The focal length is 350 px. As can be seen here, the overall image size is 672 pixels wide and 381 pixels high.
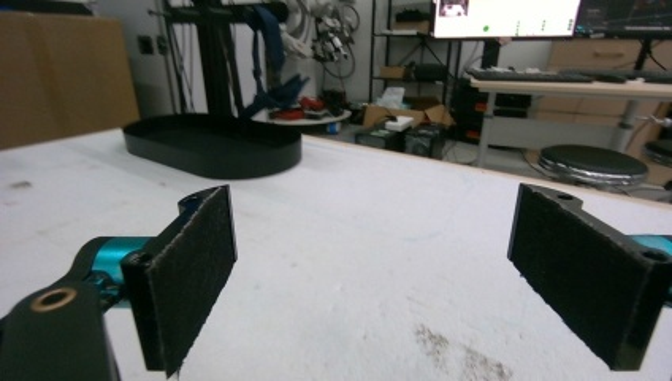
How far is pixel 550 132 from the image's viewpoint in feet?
5.685

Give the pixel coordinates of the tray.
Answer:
(214, 150)

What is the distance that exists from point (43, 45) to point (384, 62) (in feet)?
8.807

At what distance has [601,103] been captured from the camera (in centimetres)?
200.2

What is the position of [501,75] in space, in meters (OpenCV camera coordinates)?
(0.663, -0.457, 1.370)

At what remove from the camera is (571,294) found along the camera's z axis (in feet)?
0.262

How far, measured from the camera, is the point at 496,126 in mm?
1826

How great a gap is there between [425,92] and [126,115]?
8.050 feet

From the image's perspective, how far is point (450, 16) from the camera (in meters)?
1.592

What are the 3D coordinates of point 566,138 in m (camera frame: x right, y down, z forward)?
(1.152, -0.254, 1.707)

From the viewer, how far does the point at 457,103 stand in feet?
9.267

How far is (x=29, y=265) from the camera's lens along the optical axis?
252mm

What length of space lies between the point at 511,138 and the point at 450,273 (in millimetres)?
1816

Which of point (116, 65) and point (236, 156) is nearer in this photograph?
point (236, 156)

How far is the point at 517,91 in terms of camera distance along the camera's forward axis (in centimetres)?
130.9

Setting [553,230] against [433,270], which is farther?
[433,270]

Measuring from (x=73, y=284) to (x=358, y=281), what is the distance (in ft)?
0.637

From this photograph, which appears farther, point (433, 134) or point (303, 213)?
point (433, 134)
